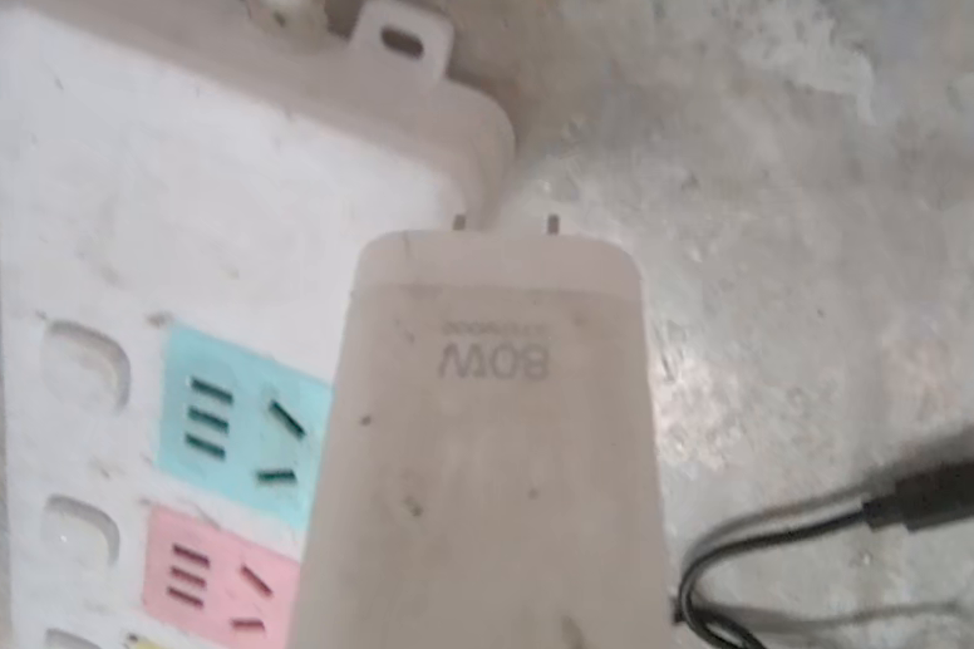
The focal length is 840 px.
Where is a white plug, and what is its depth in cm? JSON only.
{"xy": [477, 606], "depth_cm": 7.3}
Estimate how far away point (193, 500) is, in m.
0.17
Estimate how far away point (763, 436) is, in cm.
17.0
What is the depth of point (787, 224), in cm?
14.9
